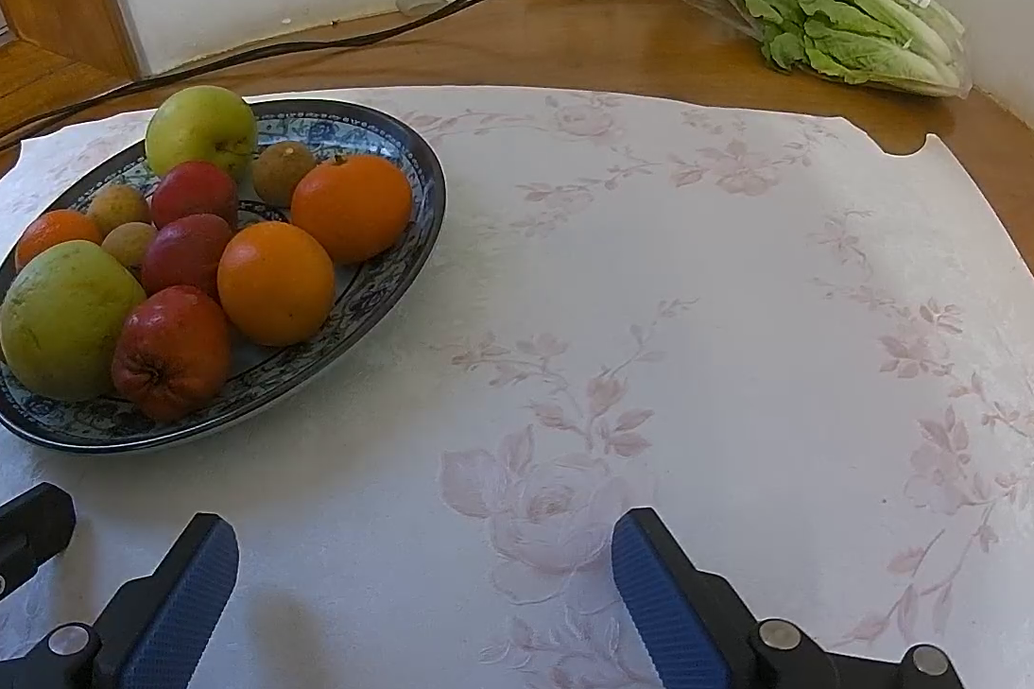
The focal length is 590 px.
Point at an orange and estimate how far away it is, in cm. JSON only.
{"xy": [275, 278], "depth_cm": 14.7}
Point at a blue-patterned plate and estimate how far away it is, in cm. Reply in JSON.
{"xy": [96, 427], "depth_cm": 14.5}
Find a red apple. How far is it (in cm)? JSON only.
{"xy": [170, 367], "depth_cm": 13.0}
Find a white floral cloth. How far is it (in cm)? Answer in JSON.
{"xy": [790, 337], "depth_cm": 15.3}
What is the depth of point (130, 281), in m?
0.15
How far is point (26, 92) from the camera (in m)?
0.36
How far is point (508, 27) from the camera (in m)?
0.36
